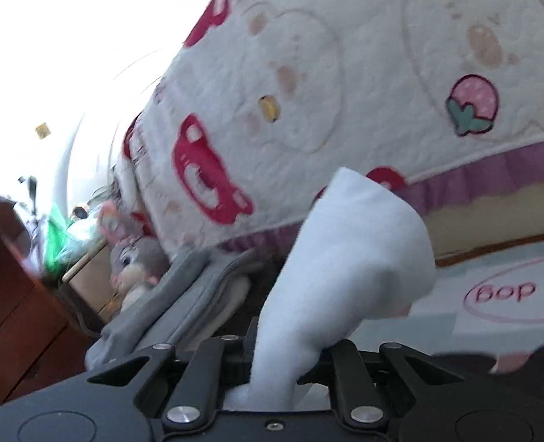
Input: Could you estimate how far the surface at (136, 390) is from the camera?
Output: 2.3 inches
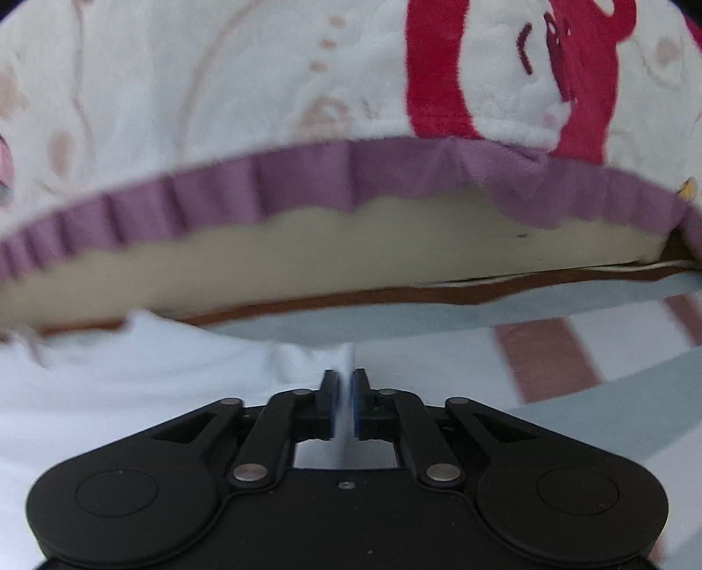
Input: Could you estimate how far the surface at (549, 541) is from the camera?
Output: 1.3 inches
